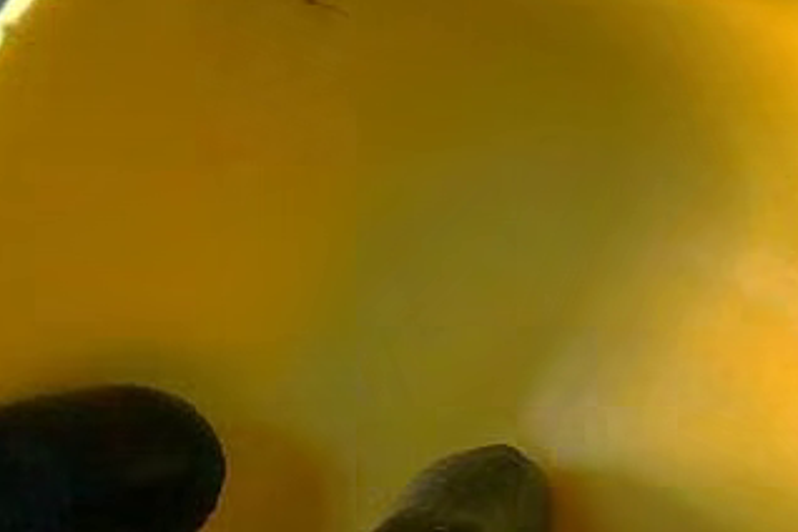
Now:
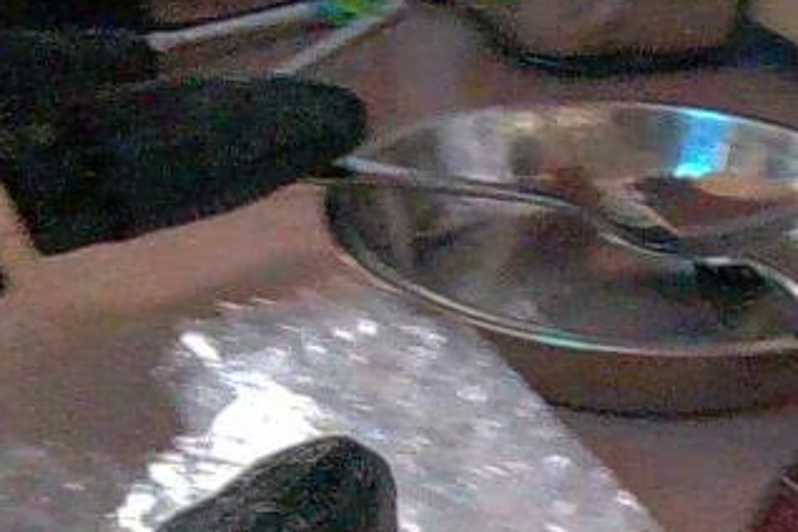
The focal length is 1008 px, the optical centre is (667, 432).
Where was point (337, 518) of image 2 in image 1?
on the gripper
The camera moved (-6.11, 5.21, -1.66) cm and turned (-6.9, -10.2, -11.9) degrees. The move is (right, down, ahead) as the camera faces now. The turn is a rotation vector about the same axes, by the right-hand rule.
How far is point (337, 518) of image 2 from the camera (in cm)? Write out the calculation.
In image 1: it moves with the camera, so can't triangulate
Depth ~ 8.4 cm
